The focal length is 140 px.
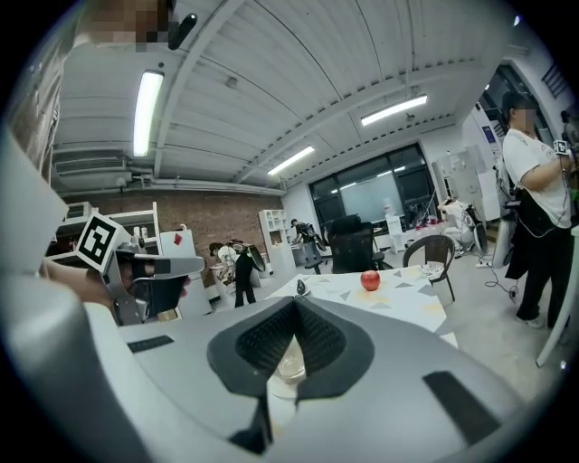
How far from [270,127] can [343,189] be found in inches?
111.74

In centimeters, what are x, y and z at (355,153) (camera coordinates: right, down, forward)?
(171.8, -212.0, 330.3)

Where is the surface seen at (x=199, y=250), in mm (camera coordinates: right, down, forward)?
(-2040, 436, 2610)

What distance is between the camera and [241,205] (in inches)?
144.12

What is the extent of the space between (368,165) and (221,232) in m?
4.450

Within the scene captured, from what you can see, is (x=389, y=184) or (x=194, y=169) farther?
(x=389, y=184)

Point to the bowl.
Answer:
(290,363)

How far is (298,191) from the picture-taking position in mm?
4616

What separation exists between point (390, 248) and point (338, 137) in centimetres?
296.5

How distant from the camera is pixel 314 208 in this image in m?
4.528

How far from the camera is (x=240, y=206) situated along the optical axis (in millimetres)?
3631

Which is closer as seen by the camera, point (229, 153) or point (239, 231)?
point (229, 153)

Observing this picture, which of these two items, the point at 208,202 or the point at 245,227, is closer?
the point at 208,202

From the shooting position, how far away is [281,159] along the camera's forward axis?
3.239 m

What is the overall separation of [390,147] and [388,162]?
421mm

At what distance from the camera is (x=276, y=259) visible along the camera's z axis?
3.814m

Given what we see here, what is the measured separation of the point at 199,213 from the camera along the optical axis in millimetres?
2745

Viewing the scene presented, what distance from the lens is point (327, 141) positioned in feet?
9.338
